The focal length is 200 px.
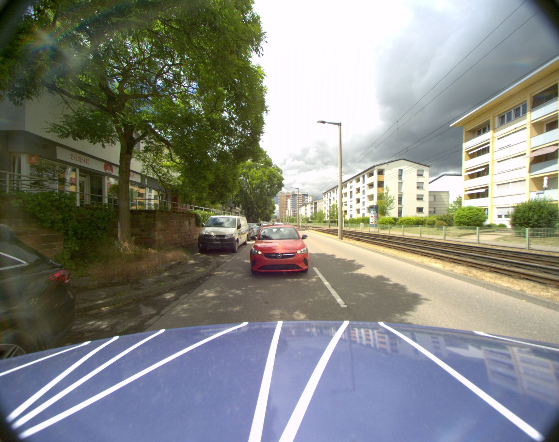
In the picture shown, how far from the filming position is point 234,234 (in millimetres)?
9762

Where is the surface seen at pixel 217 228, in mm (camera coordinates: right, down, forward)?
(-3273, 283, 10130)

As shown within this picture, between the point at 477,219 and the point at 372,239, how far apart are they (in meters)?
13.2

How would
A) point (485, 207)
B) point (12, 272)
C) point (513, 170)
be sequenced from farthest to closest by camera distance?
point (485, 207) > point (513, 170) > point (12, 272)

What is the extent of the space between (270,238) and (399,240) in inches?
500

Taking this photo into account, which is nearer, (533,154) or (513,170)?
(533,154)

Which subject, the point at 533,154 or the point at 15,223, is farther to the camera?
the point at 533,154

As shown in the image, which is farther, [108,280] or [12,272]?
[108,280]

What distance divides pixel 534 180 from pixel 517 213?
10778 mm

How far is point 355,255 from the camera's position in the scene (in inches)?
336

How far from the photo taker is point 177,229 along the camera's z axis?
31.2ft

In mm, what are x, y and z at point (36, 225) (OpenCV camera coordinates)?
(-4795, 47, 3854)

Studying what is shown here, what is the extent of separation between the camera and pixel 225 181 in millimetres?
6886

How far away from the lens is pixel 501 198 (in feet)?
72.4

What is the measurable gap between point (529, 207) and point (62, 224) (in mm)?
23076

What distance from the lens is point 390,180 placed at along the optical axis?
4251 centimetres

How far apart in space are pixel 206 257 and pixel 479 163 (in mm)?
33442

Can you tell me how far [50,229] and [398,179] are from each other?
50004 mm

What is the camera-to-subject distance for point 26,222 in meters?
3.78

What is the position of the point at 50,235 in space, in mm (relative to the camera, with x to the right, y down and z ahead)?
(-4772, 263, 4072)

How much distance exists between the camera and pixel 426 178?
42.8m

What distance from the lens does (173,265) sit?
6.36 m

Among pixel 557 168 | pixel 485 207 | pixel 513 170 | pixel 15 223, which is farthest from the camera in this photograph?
pixel 485 207
